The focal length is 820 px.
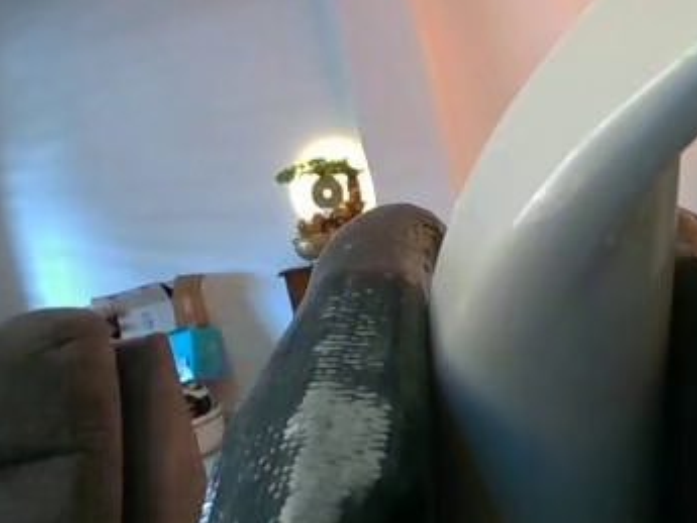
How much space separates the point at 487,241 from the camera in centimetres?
6.1

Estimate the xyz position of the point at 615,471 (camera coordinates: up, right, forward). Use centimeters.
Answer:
(-1.6, 2.1, 6.4)

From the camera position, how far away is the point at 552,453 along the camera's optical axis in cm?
6.3

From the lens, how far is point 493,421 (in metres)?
0.063

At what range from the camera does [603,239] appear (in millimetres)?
56

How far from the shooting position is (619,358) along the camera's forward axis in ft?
0.198

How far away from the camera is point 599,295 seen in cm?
5.8

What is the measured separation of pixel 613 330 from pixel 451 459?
0.017m

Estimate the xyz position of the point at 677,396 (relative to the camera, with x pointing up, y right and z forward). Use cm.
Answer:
(-1.0, 2.5, 6.3)

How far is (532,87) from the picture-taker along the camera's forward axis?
2.72 inches

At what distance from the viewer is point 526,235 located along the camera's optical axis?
0.189 feet

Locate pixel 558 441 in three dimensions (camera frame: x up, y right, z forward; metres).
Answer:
(-0.014, 0.016, 0.063)

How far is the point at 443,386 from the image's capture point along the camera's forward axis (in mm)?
64
